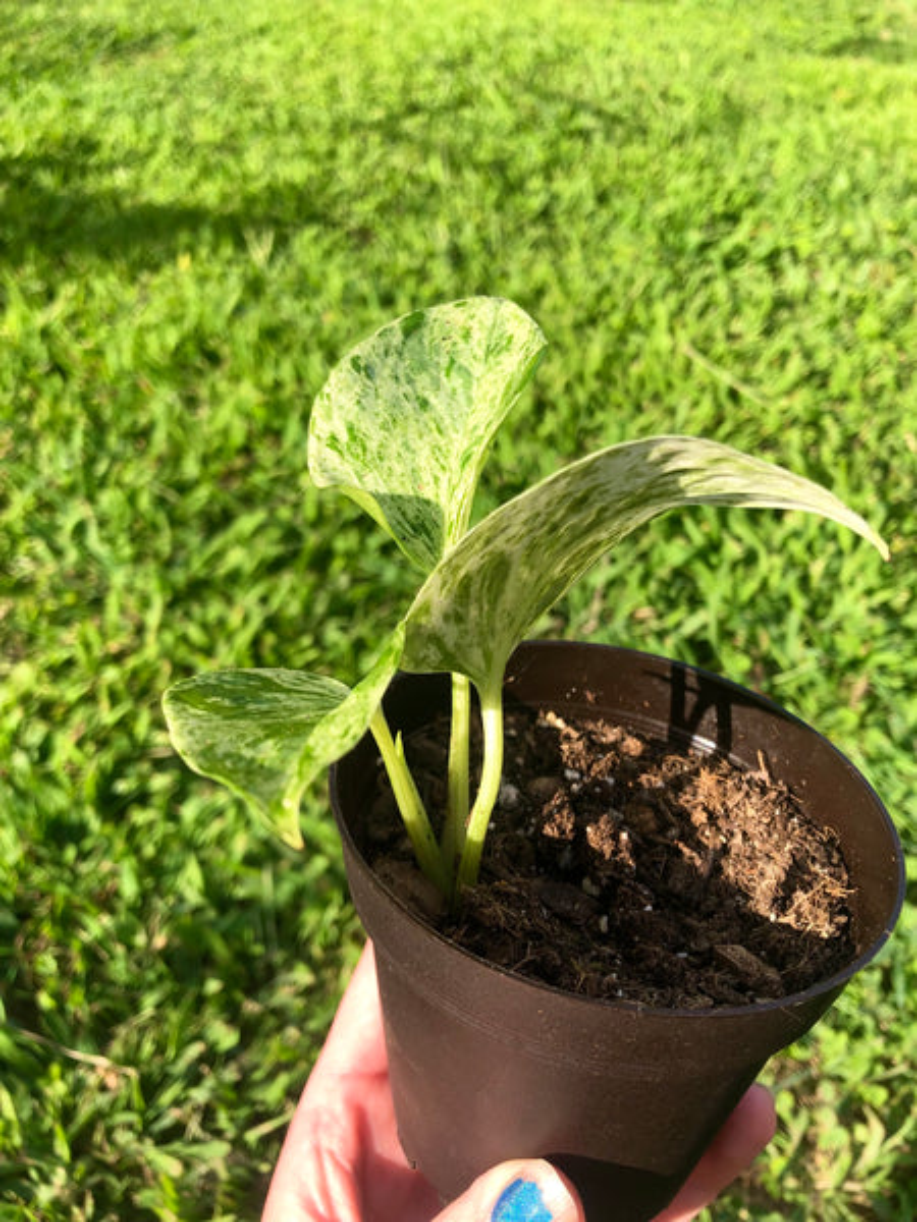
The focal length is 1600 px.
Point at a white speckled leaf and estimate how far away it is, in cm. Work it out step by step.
Position in the image: (579, 536)
Edge pixels: (408, 622), (759, 459)
Size in pixels = sqrt((759 - 408)**2 + (622 - 459)**2) = 387 px
Real size ~ 6.4 cm
Distance from the camera = focal length * real size / size in pixels = 1600 * 6.4 / 387 = 26.5 cm
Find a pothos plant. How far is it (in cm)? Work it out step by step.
Position in the image: (465, 573)
Edge pixels: (257, 811), (538, 328)
Size in pixels = sqrt((538 - 257)**2 + (811 - 328)**2) = 559 px
Real size ~ 9.8 cm
Distance from the camera = focal length * real size / size in pixels = 1600 * 9.8 / 559 = 28.1 cm
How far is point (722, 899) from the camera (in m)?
0.326
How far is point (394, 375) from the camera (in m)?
0.313
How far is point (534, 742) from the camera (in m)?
0.355
